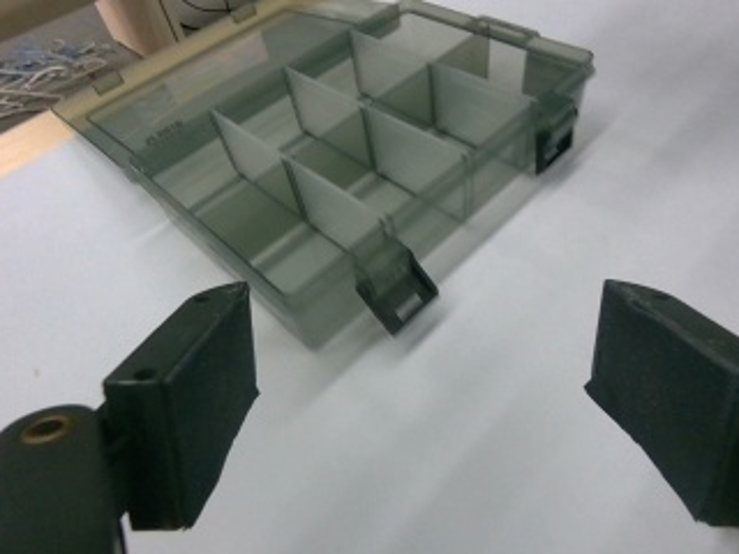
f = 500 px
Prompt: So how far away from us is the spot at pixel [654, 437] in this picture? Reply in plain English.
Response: The distance between the lens and the spot at pixel [654, 437] is 3.2 inches.

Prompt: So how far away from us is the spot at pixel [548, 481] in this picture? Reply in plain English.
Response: The distance between the lens and the spot at pixel [548, 481] is 6.5 inches.

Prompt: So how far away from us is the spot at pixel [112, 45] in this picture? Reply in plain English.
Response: The distance between the lens and the spot at pixel [112, 45] is 77.4 inches.

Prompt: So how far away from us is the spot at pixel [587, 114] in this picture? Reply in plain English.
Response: The distance between the lens and the spot at pixel [587, 114] is 11.0 inches.

